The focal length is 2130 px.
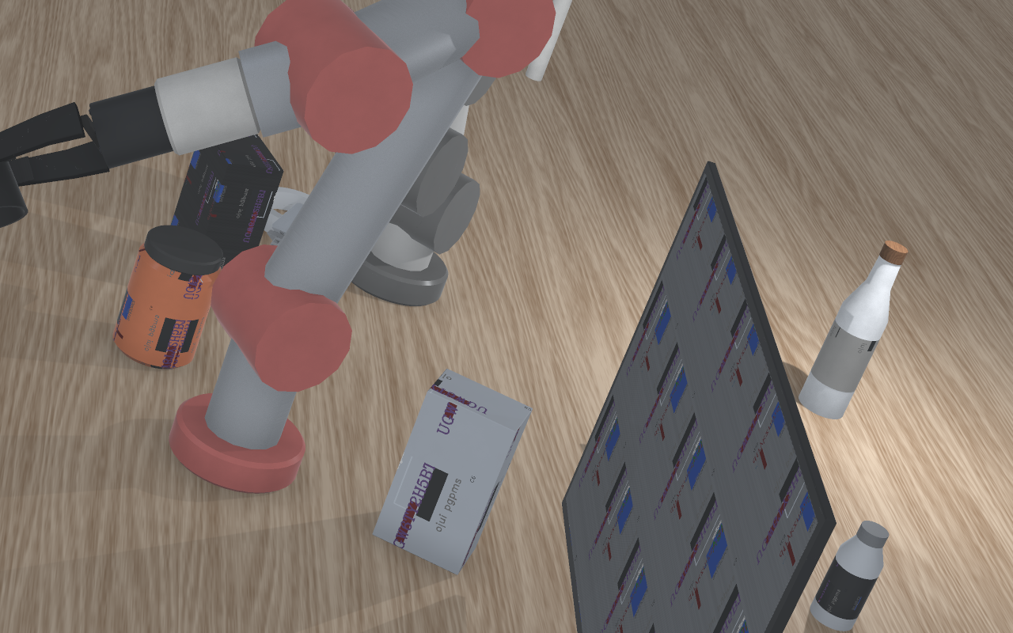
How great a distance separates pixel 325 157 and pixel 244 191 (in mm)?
543

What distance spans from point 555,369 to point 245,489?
578 millimetres

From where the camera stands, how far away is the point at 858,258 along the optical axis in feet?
10.510

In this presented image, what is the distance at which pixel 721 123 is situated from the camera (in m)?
3.556

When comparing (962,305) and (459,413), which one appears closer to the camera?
(459,413)

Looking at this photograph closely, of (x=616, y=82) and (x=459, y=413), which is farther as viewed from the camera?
(x=616, y=82)

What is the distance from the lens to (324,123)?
1.741 meters

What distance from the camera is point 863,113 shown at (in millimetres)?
3904

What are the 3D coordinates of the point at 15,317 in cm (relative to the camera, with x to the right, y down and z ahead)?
(-49.8, 0.1, 216.3)

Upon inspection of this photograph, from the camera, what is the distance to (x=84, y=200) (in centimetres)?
245.5

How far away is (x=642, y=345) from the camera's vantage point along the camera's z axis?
6.379 feet

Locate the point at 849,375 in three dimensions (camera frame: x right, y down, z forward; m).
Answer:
(0.421, 0.072, 2.621)

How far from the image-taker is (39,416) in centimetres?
201.4

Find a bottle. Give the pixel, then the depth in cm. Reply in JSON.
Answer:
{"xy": [851, 578], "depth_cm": 216.0}

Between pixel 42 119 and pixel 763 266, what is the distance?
4.990 feet

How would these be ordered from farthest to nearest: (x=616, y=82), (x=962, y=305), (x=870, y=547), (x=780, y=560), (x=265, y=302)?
(x=616, y=82), (x=962, y=305), (x=870, y=547), (x=265, y=302), (x=780, y=560)

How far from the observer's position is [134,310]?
2.147 meters

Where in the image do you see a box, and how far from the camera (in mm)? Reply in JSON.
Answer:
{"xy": [451, 471], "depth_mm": 1989}

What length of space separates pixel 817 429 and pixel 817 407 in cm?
4.4
